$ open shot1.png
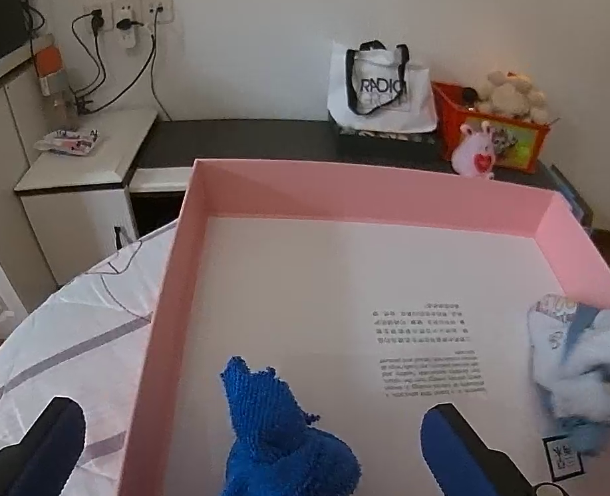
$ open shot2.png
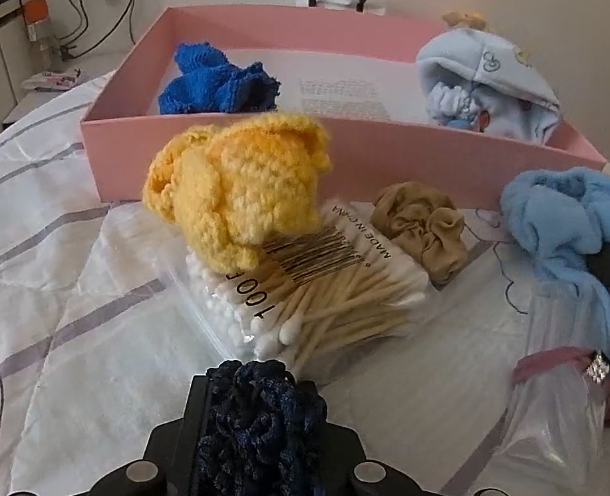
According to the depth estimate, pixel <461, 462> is fourteen centimetres from the camera.
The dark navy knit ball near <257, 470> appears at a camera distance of eight centimetres.
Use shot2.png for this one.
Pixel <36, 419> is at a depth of thirteen centimetres.
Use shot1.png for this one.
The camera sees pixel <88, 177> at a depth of one hundred ten centimetres.
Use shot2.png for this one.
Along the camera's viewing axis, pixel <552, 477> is fourteen centimetres out.
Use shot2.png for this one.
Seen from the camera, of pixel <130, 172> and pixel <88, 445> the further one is pixel <130, 172>.
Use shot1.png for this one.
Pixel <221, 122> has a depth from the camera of one hundred fifty-two centimetres.
